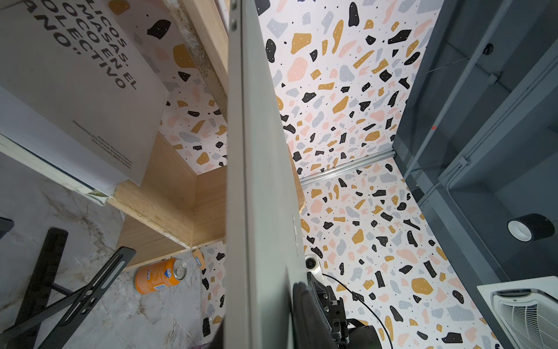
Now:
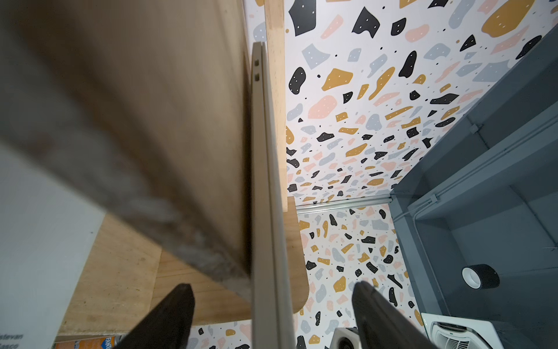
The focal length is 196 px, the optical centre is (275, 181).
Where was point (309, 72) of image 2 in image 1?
[277, 41]
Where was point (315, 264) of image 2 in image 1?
[332, 224]
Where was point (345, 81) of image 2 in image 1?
[307, 41]
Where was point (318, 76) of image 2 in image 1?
[285, 42]
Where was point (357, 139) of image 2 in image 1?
[338, 93]
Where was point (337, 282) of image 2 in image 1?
[355, 235]
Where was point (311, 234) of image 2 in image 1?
[324, 198]
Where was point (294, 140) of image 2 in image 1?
[283, 105]
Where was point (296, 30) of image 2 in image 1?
[258, 11]
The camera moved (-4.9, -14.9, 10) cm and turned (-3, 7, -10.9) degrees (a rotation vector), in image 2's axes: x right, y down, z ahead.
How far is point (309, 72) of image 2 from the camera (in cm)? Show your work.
Match in image 1: (277, 41)
Lens distortion: small, but non-square pixels can throw off triangulation
Estimated depth ≈ 33.3 cm
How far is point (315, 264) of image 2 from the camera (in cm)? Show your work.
Match in image 1: (332, 224)
Lens distortion: small, but non-square pixels can throw off triangulation
Estimated depth ≈ 77.6 cm
